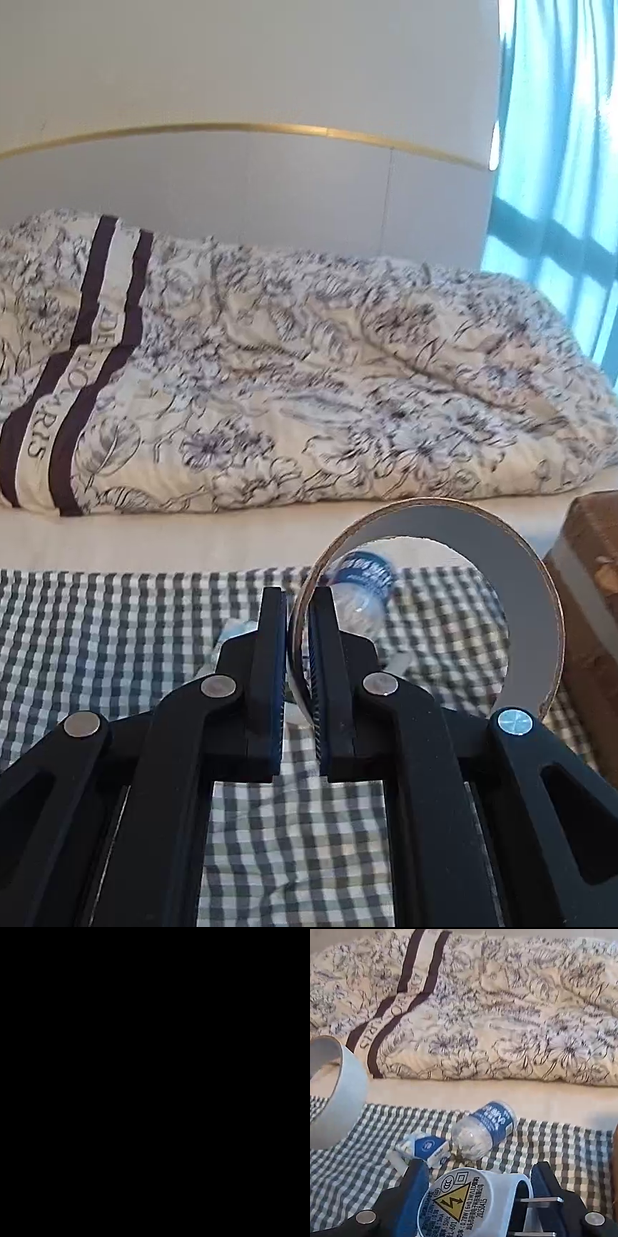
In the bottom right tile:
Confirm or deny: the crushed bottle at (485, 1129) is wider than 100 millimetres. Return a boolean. False
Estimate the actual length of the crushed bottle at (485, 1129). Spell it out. One hundred one millimetres.
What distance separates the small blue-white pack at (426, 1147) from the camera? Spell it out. Three hundred eighty-nine millimetres.
